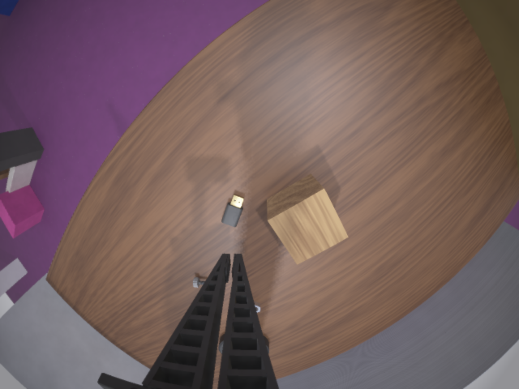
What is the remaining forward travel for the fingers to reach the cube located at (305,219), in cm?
4.4
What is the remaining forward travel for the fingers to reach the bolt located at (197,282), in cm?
9.5
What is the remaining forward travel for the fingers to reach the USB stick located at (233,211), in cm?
9.4
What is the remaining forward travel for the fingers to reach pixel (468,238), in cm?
8.9
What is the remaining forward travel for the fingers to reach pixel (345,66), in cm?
9.9
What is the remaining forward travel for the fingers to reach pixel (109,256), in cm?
11.3
